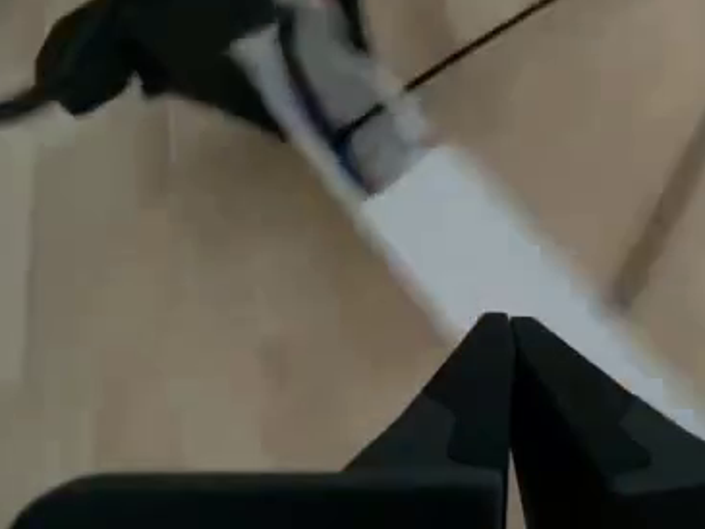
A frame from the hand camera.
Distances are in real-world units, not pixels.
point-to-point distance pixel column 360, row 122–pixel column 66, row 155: 18 cm.
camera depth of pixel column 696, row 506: 4 cm.
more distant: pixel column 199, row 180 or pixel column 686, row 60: Pixel column 199, row 180.
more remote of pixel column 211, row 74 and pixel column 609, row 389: Pixel column 211, row 74.
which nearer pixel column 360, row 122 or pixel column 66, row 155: Pixel column 360, row 122.
